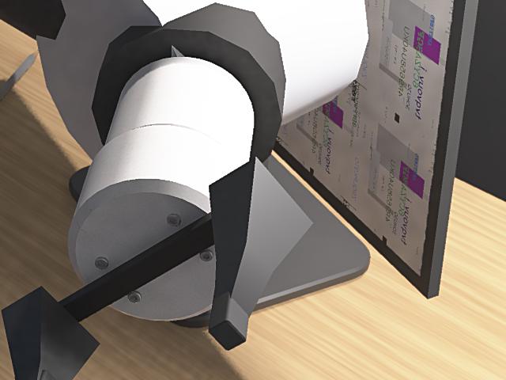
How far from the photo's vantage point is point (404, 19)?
0.696 meters

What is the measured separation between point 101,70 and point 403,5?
0.212 m

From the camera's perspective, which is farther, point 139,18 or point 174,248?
point 139,18

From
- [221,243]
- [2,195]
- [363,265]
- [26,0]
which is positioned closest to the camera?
[221,243]

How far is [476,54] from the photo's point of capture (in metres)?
1.368

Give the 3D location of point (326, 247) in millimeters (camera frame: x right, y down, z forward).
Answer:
(56, 43, 975)

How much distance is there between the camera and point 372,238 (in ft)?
2.581

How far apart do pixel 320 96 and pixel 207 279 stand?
172 mm

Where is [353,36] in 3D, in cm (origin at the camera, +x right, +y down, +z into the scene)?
(4.7, -7.2, 60.9)

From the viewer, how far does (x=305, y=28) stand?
585mm

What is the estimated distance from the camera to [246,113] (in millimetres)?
534

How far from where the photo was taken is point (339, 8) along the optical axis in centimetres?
59.8

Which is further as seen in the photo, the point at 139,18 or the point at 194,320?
the point at 194,320

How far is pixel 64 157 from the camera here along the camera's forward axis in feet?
3.573

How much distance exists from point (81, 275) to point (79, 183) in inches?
22.32

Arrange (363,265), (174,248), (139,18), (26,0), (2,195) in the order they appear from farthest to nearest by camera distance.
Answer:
1. (2,195)
2. (363,265)
3. (26,0)
4. (139,18)
5. (174,248)

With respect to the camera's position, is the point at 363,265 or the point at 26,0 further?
the point at 363,265

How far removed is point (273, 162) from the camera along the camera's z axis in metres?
1.072

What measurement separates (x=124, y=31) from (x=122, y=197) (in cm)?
12.3

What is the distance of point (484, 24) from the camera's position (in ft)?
4.413

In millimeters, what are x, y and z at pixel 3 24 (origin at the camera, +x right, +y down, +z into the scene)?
(-248, -165, 1291)

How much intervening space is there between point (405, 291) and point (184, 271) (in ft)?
1.634

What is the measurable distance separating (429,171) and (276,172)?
0.358 meters
